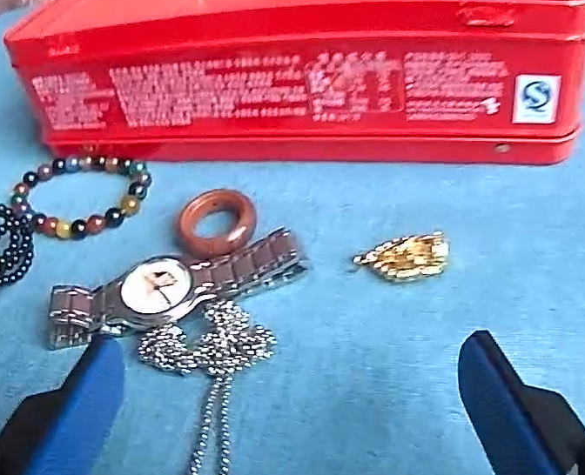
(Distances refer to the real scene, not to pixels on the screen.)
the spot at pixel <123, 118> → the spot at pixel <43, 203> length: 0.05 m
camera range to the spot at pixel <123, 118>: 0.22 m
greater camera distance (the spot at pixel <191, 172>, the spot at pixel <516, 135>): The spot at pixel <191, 172>
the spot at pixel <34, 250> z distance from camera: 0.20 m
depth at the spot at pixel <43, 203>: 0.22 m
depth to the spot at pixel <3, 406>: 0.15 m
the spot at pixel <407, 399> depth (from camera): 0.14 m
